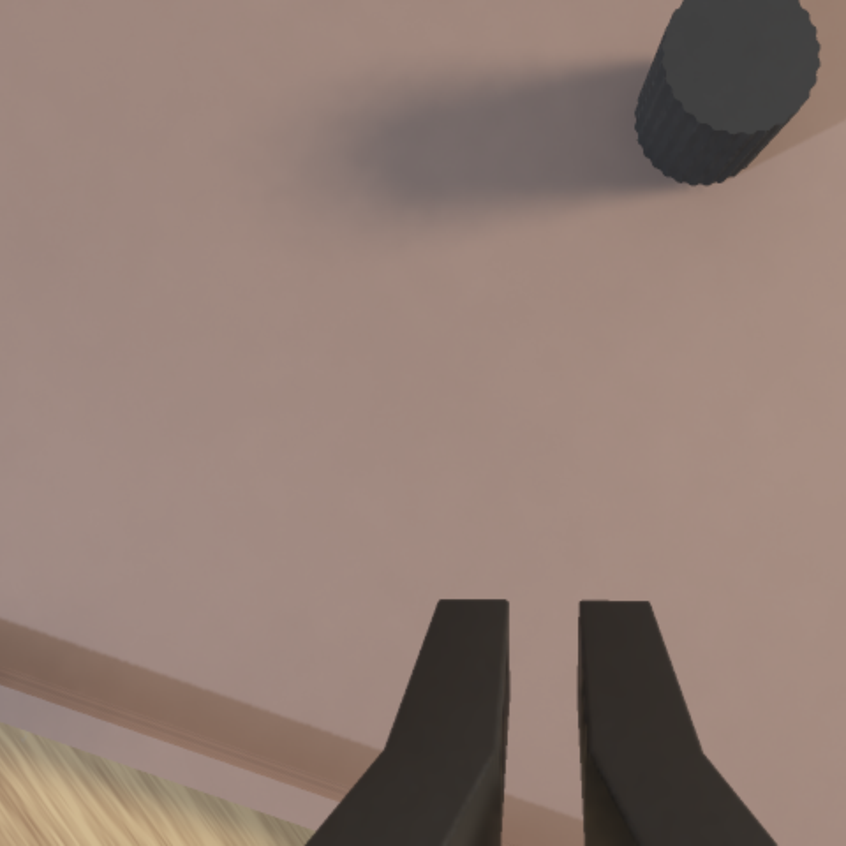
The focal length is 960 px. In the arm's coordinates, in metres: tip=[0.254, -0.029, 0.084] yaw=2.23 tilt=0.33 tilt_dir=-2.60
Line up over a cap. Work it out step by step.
Cap: pixel (725, 85)
Spot straight below the gripper: (531, 579)
Offset right in the picture ≈ 0.026 m
Offset up in the picture ≈ 0.075 m
Picture right, in the arm's axes = (cos(yaw), sin(yaw)) = (cos(2.23), sin(2.23)) = (-0.612, 0.790)
Picture up, in the arm's axes = (-sin(yaw), cos(yaw)) = (-0.790, -0.612)
Move = offset right × picture right + offset up × picture up = 0.026 × (-0.612, 0.790) + 0.075 × (-0.790, -0.612) = (-0.075, -0.025) m
New position = tip + move = (0.254, -0.029) + (-0.075, -0.025) = (0.179, -0.054) m
Length of the move = √((-0.075)² + (-0.025)²) = 0.079 m
Lined up already (within 0.02 m)? 0.079 ≥ 0.02, so no
